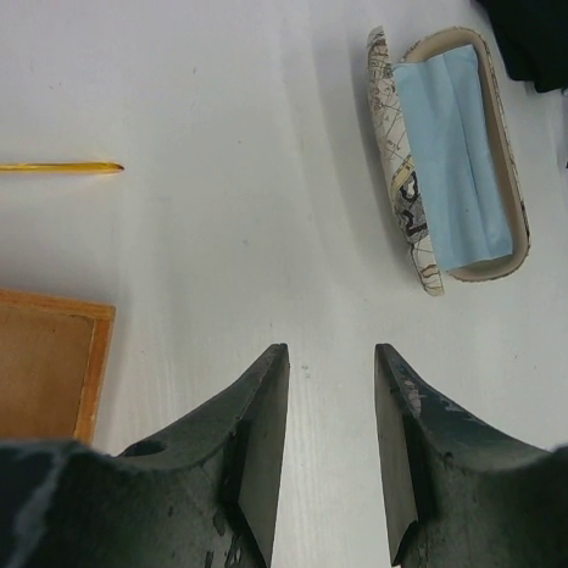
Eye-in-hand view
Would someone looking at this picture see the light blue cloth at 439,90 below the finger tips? no
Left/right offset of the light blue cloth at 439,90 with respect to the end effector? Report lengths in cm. 7.1 centimetres to the right
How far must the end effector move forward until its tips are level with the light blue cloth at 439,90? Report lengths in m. 0.214 metres
